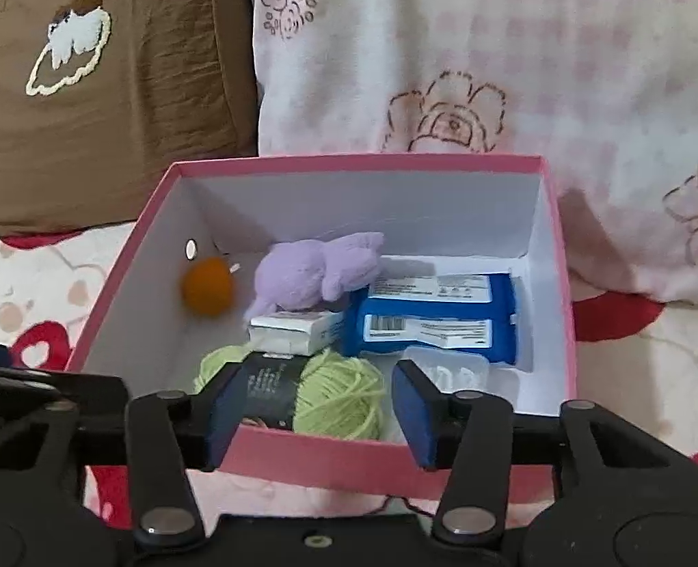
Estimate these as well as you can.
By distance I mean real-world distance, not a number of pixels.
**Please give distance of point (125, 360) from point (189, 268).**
11.0 cm

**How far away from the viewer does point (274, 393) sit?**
28.6 cm

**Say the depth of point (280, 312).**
35.7 cm

